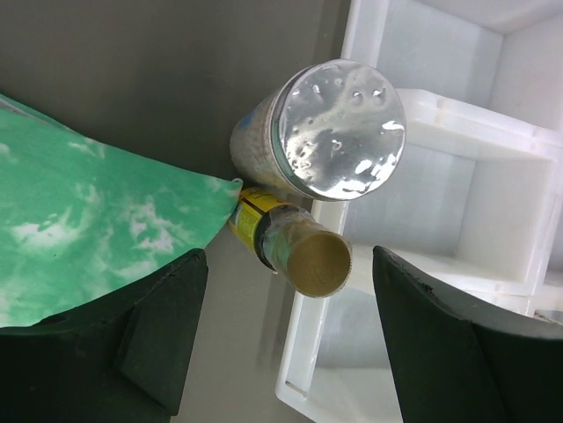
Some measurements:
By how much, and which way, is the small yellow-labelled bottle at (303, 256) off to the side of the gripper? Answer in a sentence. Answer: The horizontal offset in the image from the tool tip to the small yellow-labelled bottle at (303, 256) is 0.6 centimetres to the right.
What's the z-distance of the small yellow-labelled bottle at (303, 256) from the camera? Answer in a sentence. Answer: Looking through the camera, the small yellow-labelled bottle at (303, 256) is about 13.8 centimetres away.
